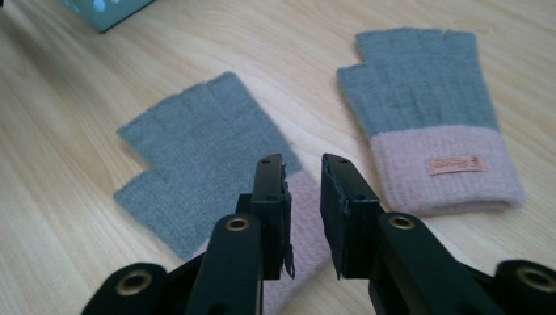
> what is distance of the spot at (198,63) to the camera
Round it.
About 23 centimeters.
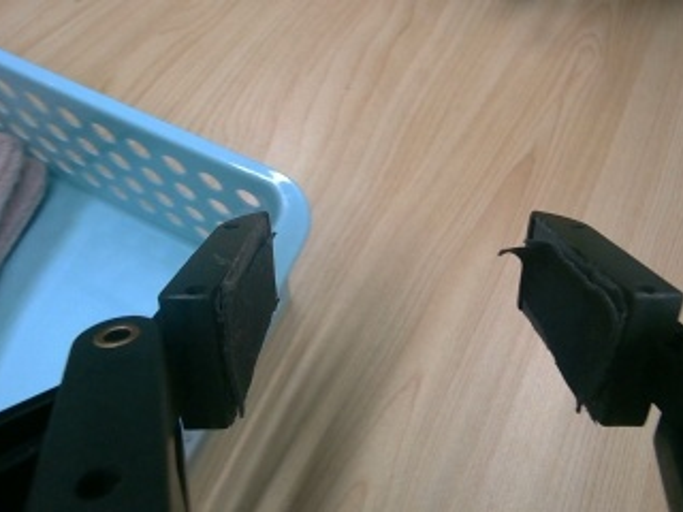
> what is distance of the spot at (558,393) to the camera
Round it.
About 20 centimeters.
